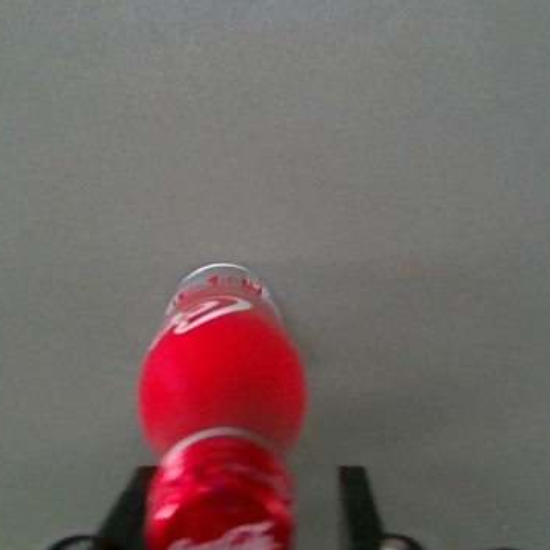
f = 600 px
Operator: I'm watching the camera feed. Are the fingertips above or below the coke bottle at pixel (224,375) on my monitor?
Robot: below
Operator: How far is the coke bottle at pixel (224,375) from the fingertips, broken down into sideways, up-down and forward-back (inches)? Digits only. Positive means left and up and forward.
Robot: (0.2, 1.2, 0.4)
